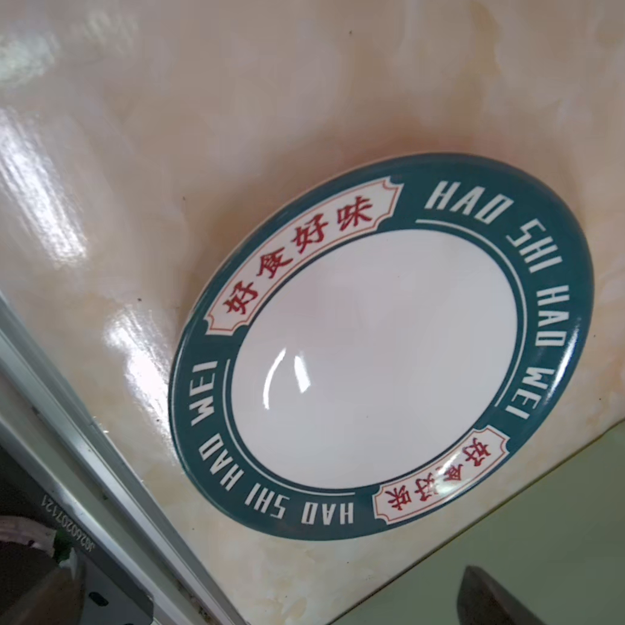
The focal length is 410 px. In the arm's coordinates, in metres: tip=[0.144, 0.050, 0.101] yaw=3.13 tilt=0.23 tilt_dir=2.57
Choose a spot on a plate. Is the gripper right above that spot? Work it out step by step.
Plate: pixel (383, 340)
Where the gripper would land: (231, 373)
Gap right in the picture ≈ 0.065 m
Gap up in the picture ≈ 0.005 m
Picture right, in the arm's axes = (cos(yaw), sin(yaw)) = (cos(3.13), sin(3.13)) = (-1.000, 0.012)
Picture up, in the arm's axes = (-sin(yaw), cos(yaw)) = (-0.012, -1.000)
Move = gap right × picture right + gap up × picture up = 0.065 × (-1.000, 0.012) + 0.005 × (-0.012, -1.000) = (-0.065, -0.004) m
Goal = tip + move = (0.144, 0.050) + (-0.065, -0.004) = (0.079, 0.046) m
Length of the move = √((-0.065)² + (-0.004)²) = 0.065 m
Lined up (within 0.02 m)? 0.065 ≥ 0.02, so no
